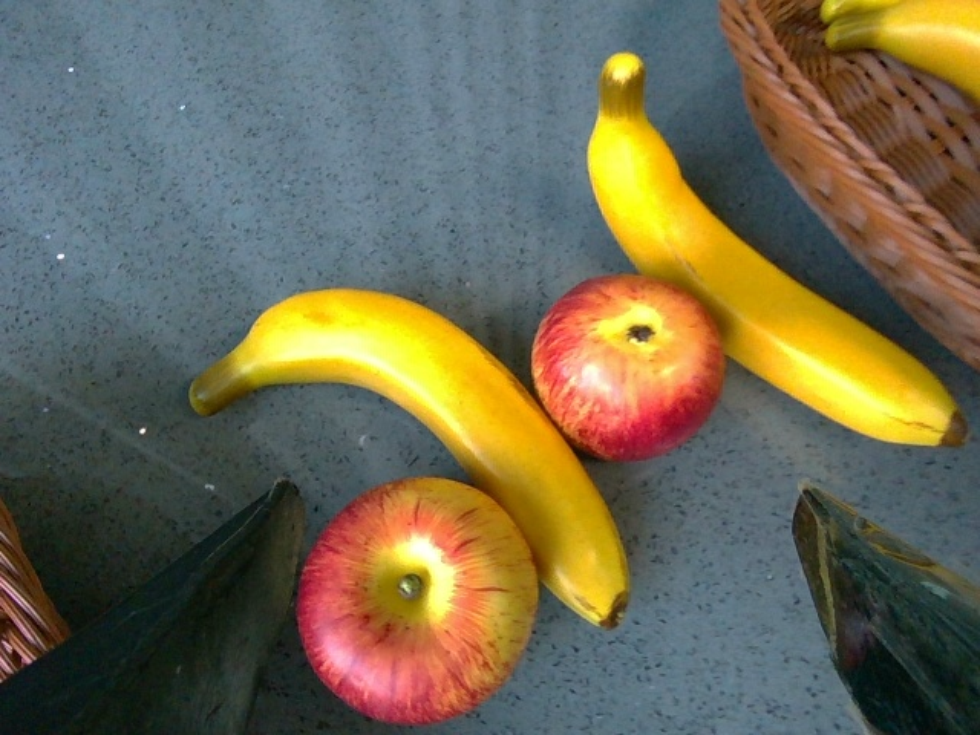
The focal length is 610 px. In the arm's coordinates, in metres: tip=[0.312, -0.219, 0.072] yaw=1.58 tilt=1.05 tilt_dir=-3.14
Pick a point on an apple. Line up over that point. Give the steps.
Apple: at (417, 597)
Where the gripper would land: (507, 596)
Error right in the image: about -0.025 m
Error up in the image: about 0.000 m
Image right, in the arm's axes = (cos(yaw), sin(yaw)) = (cos(1.58), sin(1.58)) = (-0.009, 1.000)
Image up, in the arm's axes = (-sin(yaw), cos(yaw)) = (-1.000, -0.009)
Move = error right * image right + error up * image up = -0.025 * (-0.009, 1.000) + 0.000 * (-1.000, -0.009) = (0.000, -0.025) m
Goal = tip + move = (0.312, -0.219) + (0.000, -0.025) = (0.312, -0.244) m
Length of the move = sqrt(0.000^2 + (-0.025)^2) = 0.025 m
Lined up before the move (within 0.02 m)? 0.025 >= 0.02, so no
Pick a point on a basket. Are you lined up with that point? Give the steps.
Basket: at (32, 627)
Where the gripper would land: (507, 596)
Error right in the image: about -0.124 m
Error up in the image: about -0.012 m
Image right, in the arm's axes = (cos(yaw), sin(yaw)) = (cos(1.58), sin(1.58)) = (-0.009, 1.000)
Image up, in the arm's axes = (-sin(yaw), cos(yaw)) = (-1.000, -0.009)
Move = error right * image right + error up * image up = -0.124 * (-0.009, 1.000) + (-0.012) * (-1.000, -0.009) = (0.013, -0.124) m
Goal = tip + move = (0.312, -0.219) + (0.013, -0.124) = (0.325, -0.343) m
Length of the move = sqrt(0.013^2 + (-0.124)^2) = 0.125 m
Lined up (within 0.02 m)? 0.125 >= 0.02, so no
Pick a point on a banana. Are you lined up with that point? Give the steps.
Banana: at (801, 343)
Where the gripper would land: (507, 596)
Error right in the image: about 0.116 m
Error up in the image: about 0.099 m
Image right, in the arm's axes = (cos(yaw), sin(yaw)) = (cos(1.58), sin(1.58)) = (-0.009, 1.000)
Image up, in the arm's axes = (-sin(yaw), cos(yaw)) = (-1.000, -0.009)
Move = error right * image right + error up * image up = 0.116 * (-0.009, 1.000) + 0.099 * (-1.000, -0.009) = (-0.100, 0.115) m
Goal = tip + move = (0.312, -0.219) + (-0.100, 0.115) = (0.212, -0.104) m
Length of the move = sqrt((-0.100)^2 + 0.115^2) = 0.152 m
Lined up (within 0.02 m)? 0.152 >= 0.02, so no
